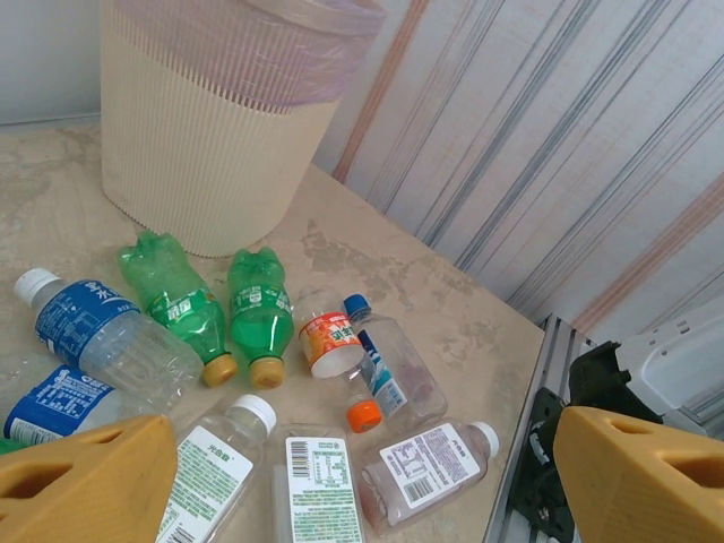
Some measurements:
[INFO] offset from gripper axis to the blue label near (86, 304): Left by 21.4 cm and down by 10.3 cm
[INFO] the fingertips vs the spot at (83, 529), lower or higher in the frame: Higher
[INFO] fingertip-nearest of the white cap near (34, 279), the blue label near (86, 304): The blue label
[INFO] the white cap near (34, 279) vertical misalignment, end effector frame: Down by 9.3 cm
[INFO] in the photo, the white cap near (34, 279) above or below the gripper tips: Above
